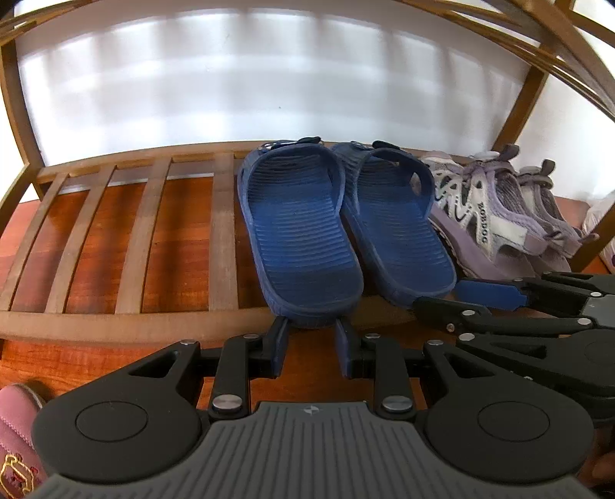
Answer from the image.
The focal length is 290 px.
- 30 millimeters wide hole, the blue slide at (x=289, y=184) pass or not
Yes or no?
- no
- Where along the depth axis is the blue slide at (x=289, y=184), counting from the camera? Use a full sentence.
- Looking through the camera, the blue slide at (x=289, y=184) is about 228 millimeters away.
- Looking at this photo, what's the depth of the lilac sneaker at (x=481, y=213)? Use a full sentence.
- The depth of the lilac sneaker at (x=481, y=213) is 210 millimeters.
